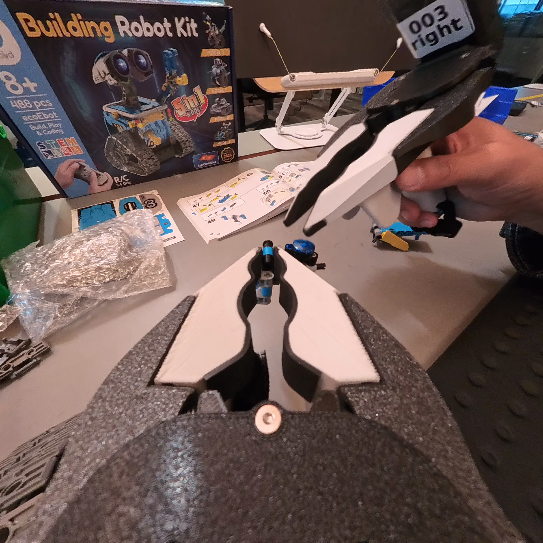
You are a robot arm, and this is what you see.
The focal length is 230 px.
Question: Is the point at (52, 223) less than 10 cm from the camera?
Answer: no

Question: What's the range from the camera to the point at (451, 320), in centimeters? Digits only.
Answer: 23

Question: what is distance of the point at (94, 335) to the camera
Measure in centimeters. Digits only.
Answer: 22

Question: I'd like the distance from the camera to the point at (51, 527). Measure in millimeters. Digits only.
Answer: 40

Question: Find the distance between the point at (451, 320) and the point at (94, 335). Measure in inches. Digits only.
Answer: 14

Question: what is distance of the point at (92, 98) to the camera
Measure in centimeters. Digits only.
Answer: 32

